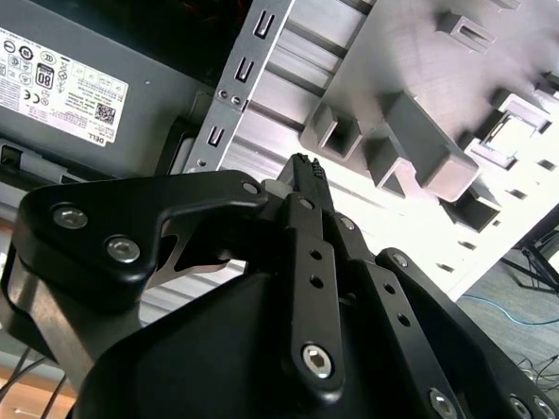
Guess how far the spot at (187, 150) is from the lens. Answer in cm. It's 20.1 cm away.
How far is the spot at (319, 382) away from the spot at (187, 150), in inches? I get 6.4 in.
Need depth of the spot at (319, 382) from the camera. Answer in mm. The depth is 61 mm.
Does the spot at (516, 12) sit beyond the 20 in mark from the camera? No.
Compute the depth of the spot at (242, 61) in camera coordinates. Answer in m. Roughly 0.173 m.
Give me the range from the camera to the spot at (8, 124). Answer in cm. I'd say 20.9 cm.
